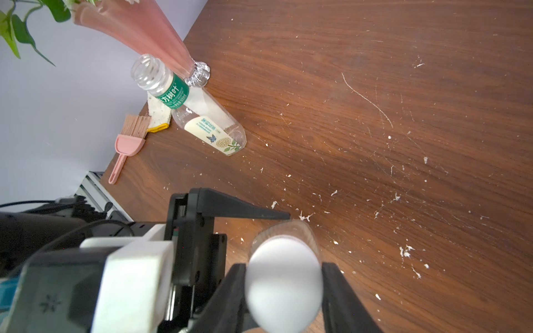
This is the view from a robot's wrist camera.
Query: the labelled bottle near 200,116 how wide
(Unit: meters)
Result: Looks like 0.065 m.
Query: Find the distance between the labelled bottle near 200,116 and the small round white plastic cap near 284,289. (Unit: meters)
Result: Around 0.268 m, point to point.
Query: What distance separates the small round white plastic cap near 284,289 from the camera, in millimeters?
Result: Somewhere near 83 mm.
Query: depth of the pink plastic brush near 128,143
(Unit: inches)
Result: The depth is 20.2 in.
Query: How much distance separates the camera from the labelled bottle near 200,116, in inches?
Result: The depth is 11.3 in.
